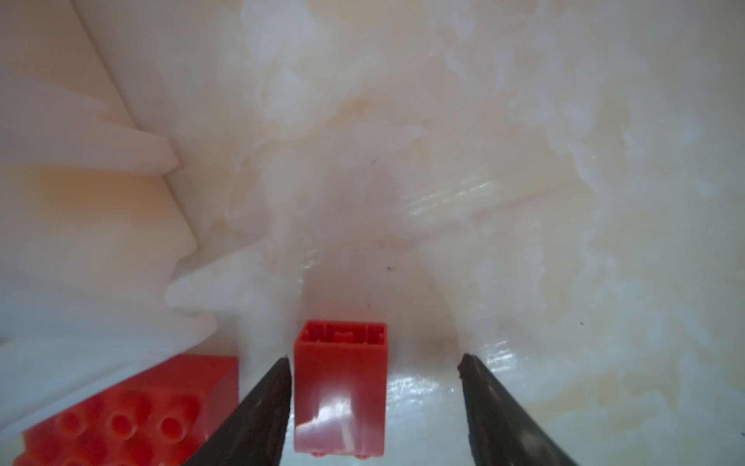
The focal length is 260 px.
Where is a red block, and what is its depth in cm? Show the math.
Position in the image: (340, 350)
Opposite edges: (294, 387), (385, 391)
Apparent size = √((385 − 294)² + (391 − 387)²) = 91 px
Physical size ≈ 2.9 cm
Distance = focal length × physical size ÷ apparent size = 260 × 2.9 ÷ 91 = 8.3 cm
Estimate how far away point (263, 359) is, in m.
0.101
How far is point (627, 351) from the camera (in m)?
0.101
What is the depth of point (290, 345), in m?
0.101
